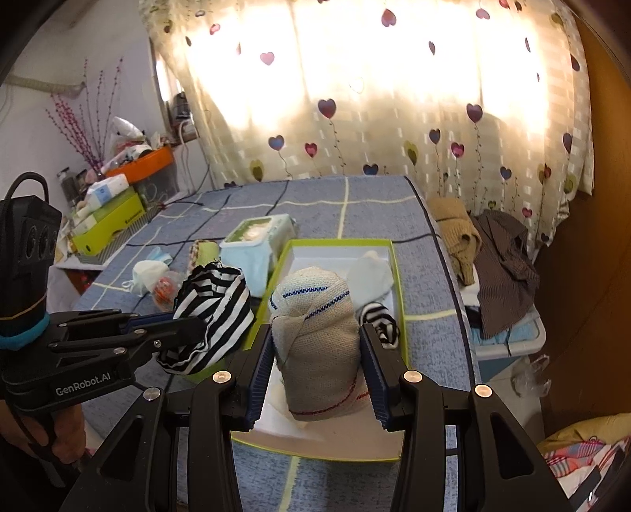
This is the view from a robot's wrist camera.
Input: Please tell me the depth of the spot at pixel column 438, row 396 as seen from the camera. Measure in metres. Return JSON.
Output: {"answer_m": 0.063}
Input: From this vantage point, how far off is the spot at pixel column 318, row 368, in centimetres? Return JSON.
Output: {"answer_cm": 10.3}
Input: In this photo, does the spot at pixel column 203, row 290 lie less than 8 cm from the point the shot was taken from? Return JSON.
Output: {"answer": false}
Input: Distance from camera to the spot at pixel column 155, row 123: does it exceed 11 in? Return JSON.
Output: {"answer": true}
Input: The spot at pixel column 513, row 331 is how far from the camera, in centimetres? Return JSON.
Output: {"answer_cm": 50.8}
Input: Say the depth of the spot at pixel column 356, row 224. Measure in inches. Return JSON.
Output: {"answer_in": 17.5}
